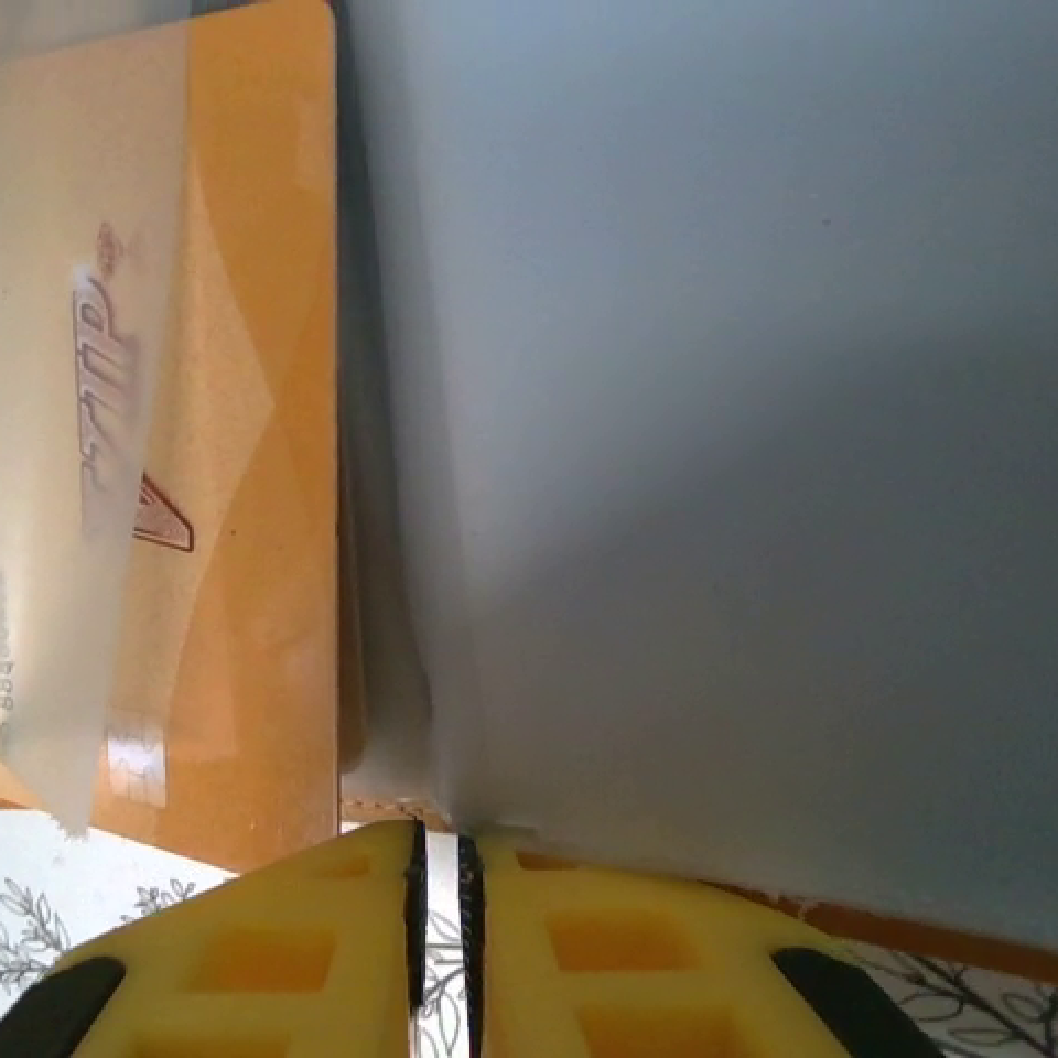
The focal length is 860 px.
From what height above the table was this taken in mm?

85

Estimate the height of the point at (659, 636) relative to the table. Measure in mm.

0

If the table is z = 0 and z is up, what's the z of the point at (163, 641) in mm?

16

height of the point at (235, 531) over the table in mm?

17

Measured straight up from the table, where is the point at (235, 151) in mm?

15

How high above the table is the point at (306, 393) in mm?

16

